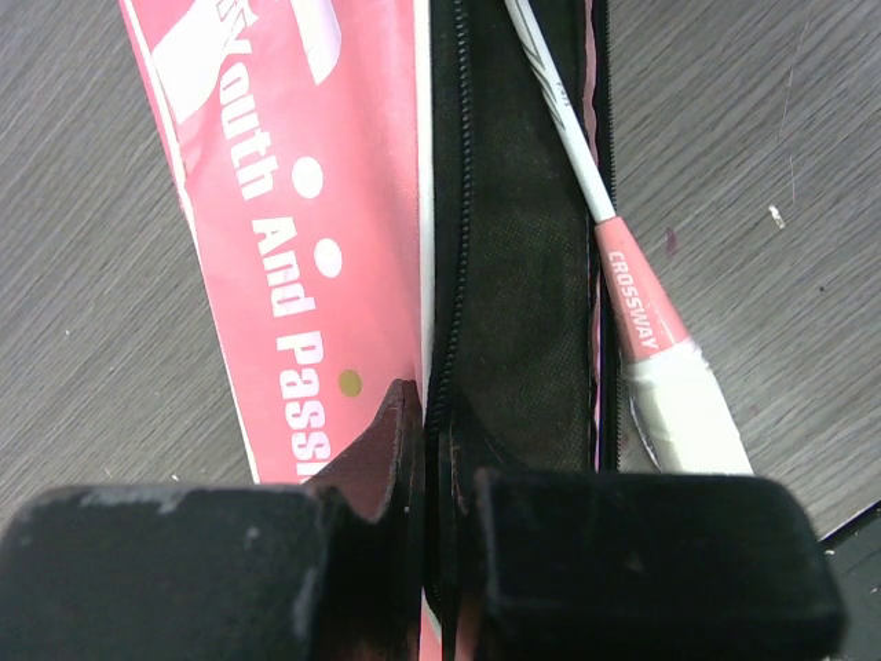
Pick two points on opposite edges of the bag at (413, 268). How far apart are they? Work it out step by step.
Actual span: about 14.2 cm
Opposite edges: (216, 324), (588, 219)
Apparent span = sqrt((588 - 216)^2 + (324 - 219)^2) = 387 px
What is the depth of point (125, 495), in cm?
3.4
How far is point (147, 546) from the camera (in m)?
0.032
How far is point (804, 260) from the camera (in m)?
0.181
